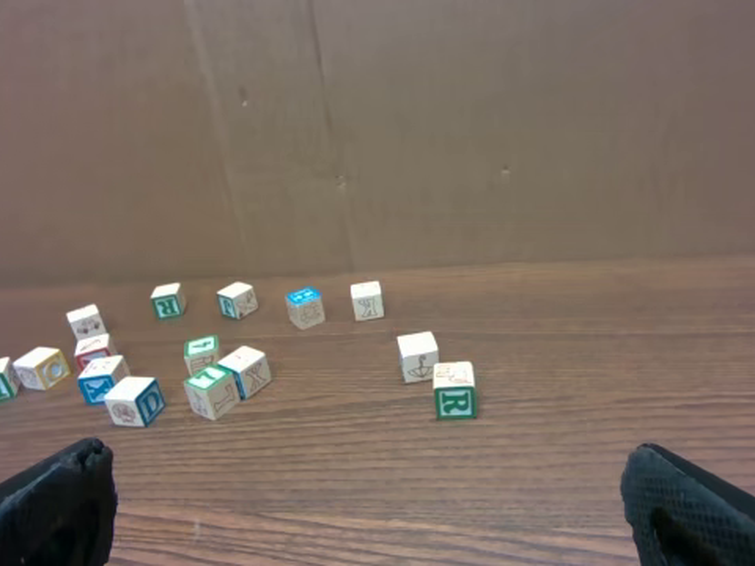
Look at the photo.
If the blue-marked cube near (107, 370) should be pushed toward the teal-lettered cube near (453, 374), do the fingers go on its right or left side in the camera image? left
Wiping the photo from its left edge toward its right edge, which gets reached sooner, the teal-lettered cube near (453, 374) or the blue-marked cube near (107, 370)? the blue-marked cube
